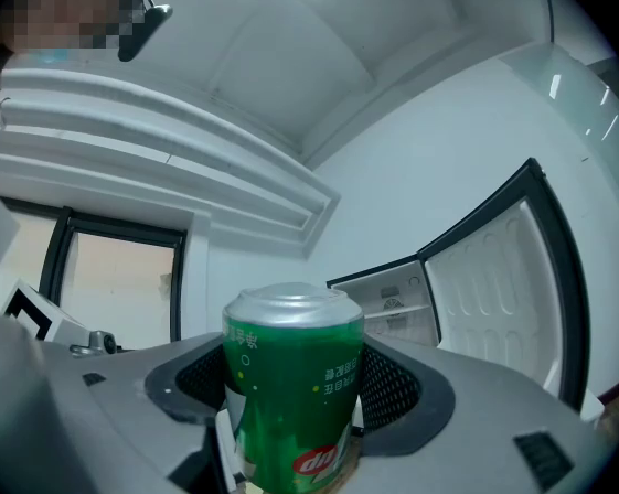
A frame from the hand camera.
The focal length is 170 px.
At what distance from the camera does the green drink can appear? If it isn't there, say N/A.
5.2 centimeters.
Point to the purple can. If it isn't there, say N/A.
N/A
